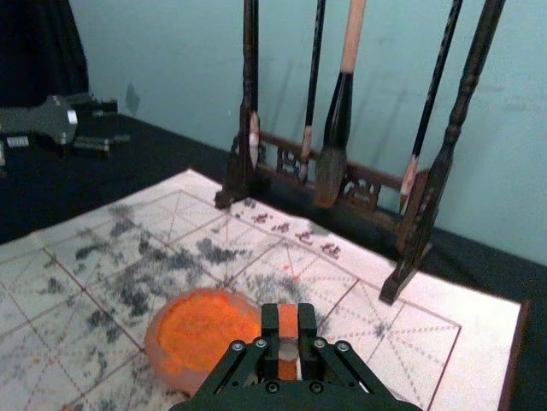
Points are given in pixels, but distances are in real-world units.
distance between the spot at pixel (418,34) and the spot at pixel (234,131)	34.6 centimetres
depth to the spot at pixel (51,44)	81.5 centimetres
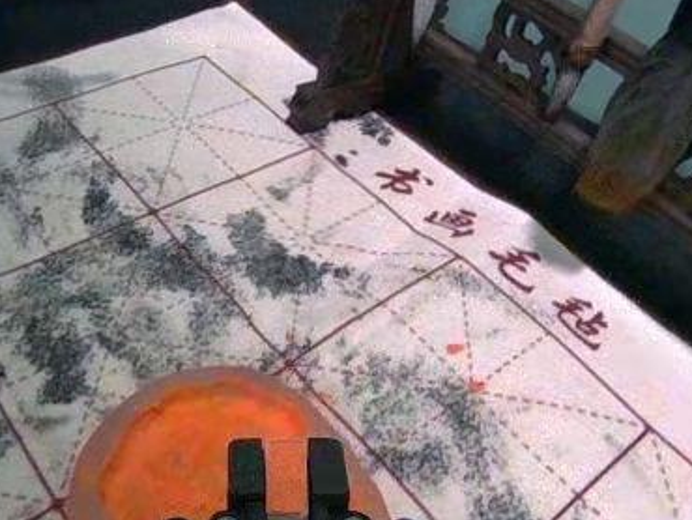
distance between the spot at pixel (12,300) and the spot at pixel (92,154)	9.8 centimetres
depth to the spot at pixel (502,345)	31.1 centimetres
